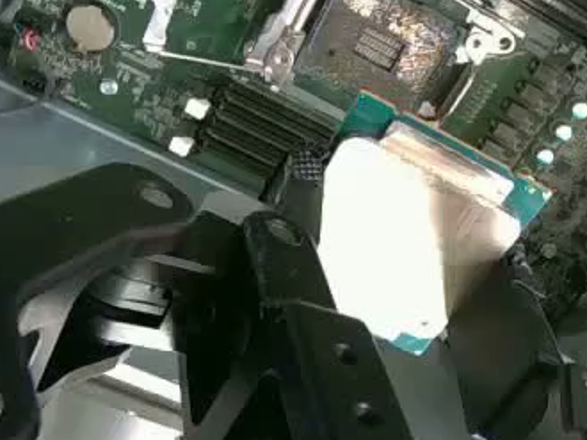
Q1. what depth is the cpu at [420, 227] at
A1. ~147 millimeters

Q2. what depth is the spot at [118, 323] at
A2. ~108 millimeters

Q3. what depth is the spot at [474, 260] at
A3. ~149 millimeters

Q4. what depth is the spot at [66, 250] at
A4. ~86 millimeters

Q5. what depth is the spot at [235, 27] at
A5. ~314 millimeters

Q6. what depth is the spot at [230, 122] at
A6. ~334 millimeters

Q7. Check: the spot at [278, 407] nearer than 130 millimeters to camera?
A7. yes

